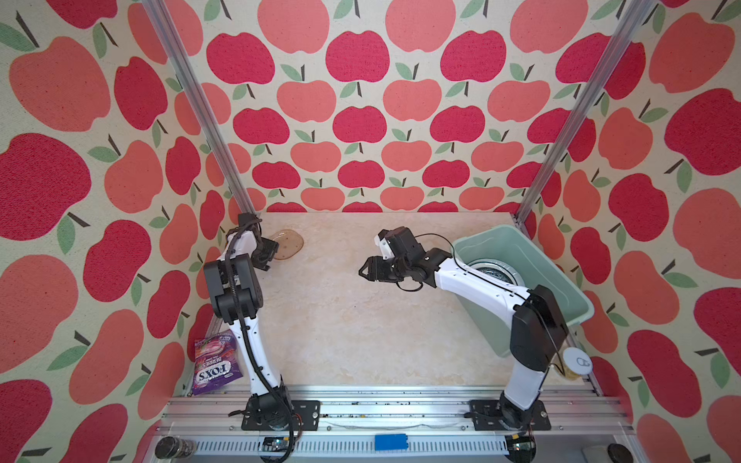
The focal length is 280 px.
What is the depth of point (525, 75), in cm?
85.5
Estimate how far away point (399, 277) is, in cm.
74.5
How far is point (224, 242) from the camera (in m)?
1.063
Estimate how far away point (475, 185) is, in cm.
116.4
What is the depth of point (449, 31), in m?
0.784
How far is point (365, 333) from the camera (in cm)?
90.2
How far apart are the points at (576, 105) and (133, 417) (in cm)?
149.8
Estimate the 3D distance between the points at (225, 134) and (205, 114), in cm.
8.7
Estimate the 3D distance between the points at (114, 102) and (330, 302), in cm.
75.1
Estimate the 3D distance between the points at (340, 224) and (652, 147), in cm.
98.1
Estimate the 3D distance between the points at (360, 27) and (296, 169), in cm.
51.6
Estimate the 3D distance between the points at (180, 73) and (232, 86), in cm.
13.3
